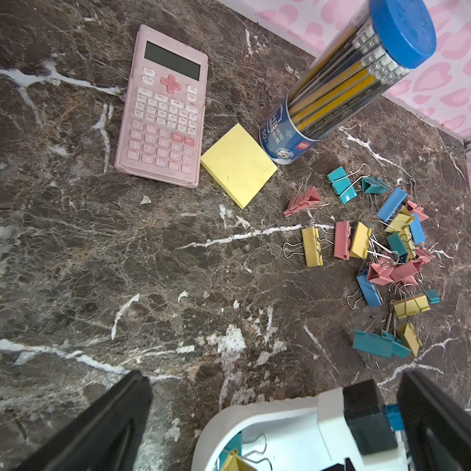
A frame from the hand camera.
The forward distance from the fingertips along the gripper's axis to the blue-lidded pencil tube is 22.2 centimeters.
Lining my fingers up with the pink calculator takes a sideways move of 12.2 centimeters left.
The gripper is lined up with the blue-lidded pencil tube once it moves 6.2 centimeters right and 9.2 centimeters up.
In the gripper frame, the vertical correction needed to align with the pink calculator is 7.1 centimeters up.
